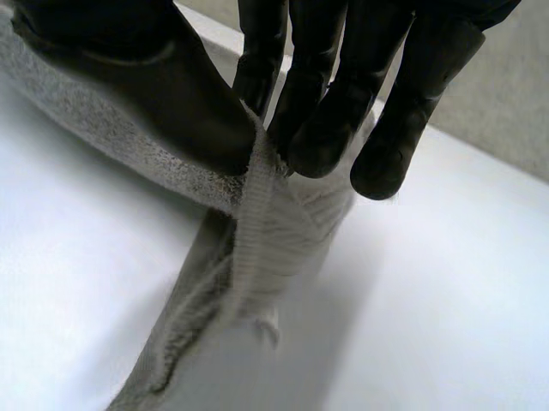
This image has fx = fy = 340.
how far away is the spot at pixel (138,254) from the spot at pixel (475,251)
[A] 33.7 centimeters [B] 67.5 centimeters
A
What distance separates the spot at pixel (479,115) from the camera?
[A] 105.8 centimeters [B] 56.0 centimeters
B
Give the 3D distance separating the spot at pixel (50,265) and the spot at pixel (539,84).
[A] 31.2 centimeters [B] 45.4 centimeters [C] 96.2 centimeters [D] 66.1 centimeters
D
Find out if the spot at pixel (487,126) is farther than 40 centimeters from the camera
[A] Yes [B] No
A
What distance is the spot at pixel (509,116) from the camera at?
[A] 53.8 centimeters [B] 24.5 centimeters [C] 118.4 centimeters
A
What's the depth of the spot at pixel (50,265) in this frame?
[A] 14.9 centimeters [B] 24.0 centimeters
B
